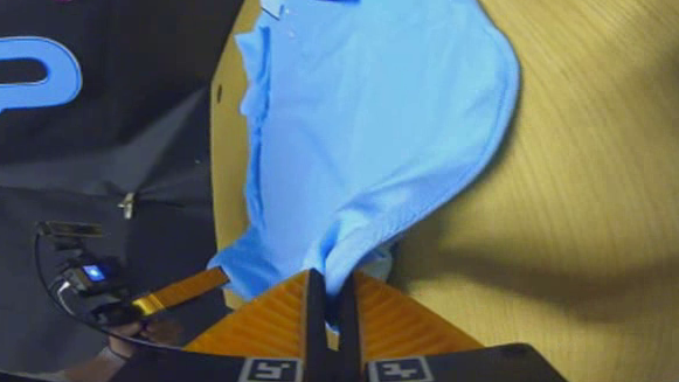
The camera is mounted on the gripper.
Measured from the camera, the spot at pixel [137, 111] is 0.866 meters away.
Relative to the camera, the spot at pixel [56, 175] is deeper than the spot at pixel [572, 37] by 0.715 meters.
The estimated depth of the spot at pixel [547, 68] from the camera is 0.149 meters.
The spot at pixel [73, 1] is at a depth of 0.481 meters.
